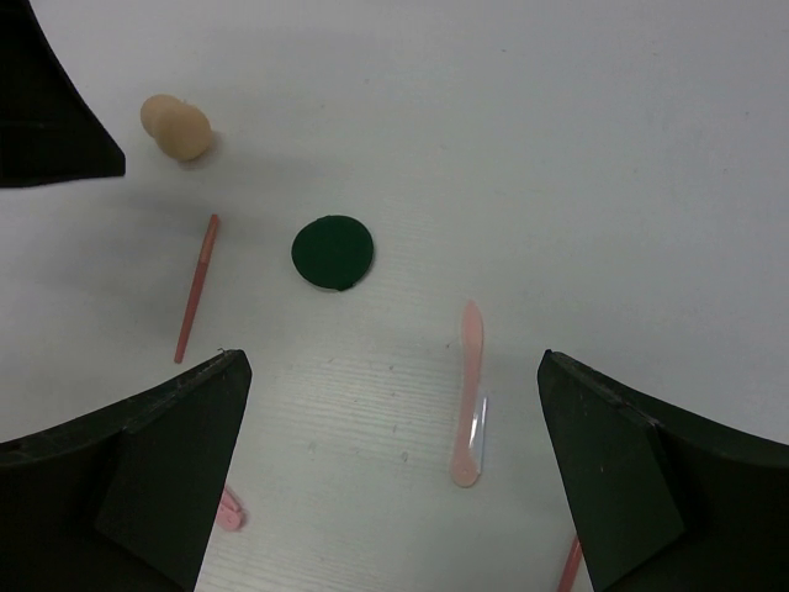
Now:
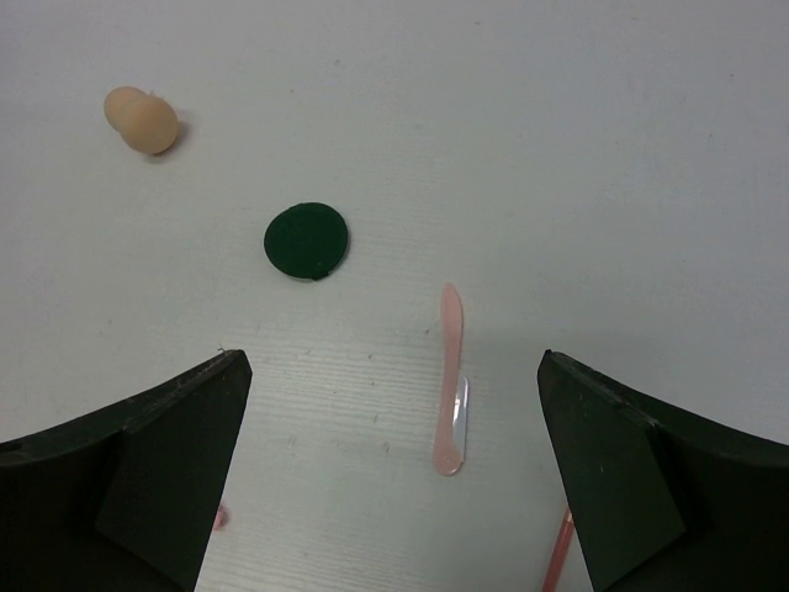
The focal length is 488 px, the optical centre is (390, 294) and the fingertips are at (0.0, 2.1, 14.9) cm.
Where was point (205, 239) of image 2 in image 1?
[233, 246]
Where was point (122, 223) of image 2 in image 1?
[152, 227]
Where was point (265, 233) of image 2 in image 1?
[293, 243]
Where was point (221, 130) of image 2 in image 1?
[252, 140]
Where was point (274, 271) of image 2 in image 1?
[300, 281]
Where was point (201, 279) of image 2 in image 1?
[228, 285]
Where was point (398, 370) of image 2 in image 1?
[419, 382]
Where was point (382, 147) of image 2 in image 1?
[409, 165]
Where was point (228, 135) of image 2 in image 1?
[259, 145]
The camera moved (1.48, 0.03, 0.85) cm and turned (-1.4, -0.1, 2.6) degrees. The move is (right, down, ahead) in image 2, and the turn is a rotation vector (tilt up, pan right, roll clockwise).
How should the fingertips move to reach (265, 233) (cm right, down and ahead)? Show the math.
In image 1: (293, 243)
Lens distortion: small
Without the rotation = (293, 243) rotated by (1.4, 0.1, -2.6) degrees = (291, 235)
Disparity in x = 291 - 265 = 26 px
Pixels from centre = 291 - 390 = -99 px
Depth = (focal length * move right - pixels from centre * move ahead) / disparity = (488 * 1.48 - (-99) * 0.85) / 26 = (722.24 - (-84.15)) / 26 = 806.39 / 26 = 31.0 cm
Right of the camera = (x - centre x) * depth / focal length = (265 - 390) * 31.0 / 488 = -7.9 cm
Down from the camera = (y - centre y) * depth / focal length = (233 - 294) * 31.0 / 488 = -3.9 cm
Offset = (right, down, depth) - fingertips = (-7.9, -3.9, 31.0) - (0.0, 2.1, 14.9) = (-7.9, -6.0, 16.1) cm
Would closing now pinch that exact spot? no
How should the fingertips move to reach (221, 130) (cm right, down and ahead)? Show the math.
In image 1: (252, 140)
Lens distortion: small
Without the rotation = (252, 140) rotated by (1.4, 0.1, -2.6) degrees = (245, 133)
Disparity in x = 245 - 221 = 24 px
Pixels from centre = 245 - 390 = -145 px
Depth = (focal length * move right - pixels from centre * move ahead) / disparity = (488 * 1.48 - (-145) * 0.85) / 24 = (722.24 - (-123.25)) / 24 = 845.49 / 24 = 35.2 cm
Right of the camera = (x - centre x) * depth / focal length = (221 - 390) * 35.2 / 488 = -12.2 cm
Down from the camera = (y - centre y) * depth / focal length = (130 - 294) * 35.2 / 488 = -11.8 cm
Offset = (right, down, depth) - fingertips = (-12.2, -11.8, 35.2) - (0.0, 2.1, 14.9) = (-12.2, -13.9, 20.3) cm
Would closing now pinch that exact spot? no
